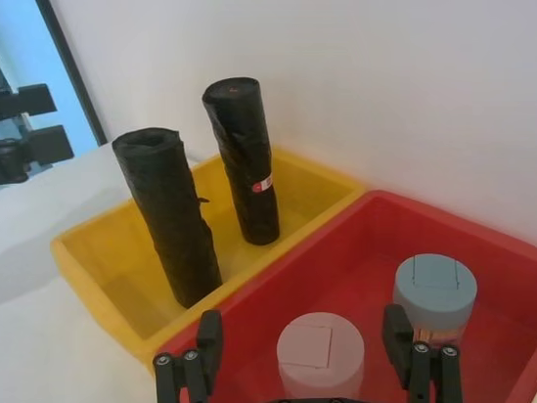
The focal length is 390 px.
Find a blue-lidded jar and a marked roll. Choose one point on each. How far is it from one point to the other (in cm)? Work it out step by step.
Blue-lidded jar: pixel (433, 294), depth ≈ 23.3 cm
Marked roll: pixel (241, 147), depth ≈ 33.0 cm
Offset in the image plane ≈ 17.0 cm
Depth offset = 33.0 - 23.3 = 9.7 cm
Straight-line distance = √(offset in the image plane² + depth offset²) = √(17.0² + 9.7²) = 19.6 cm
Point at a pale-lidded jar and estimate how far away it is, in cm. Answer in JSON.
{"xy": [319, 355], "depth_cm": 20.9}
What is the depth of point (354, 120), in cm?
35.2
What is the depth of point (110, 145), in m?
0.609
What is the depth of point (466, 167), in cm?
30.2
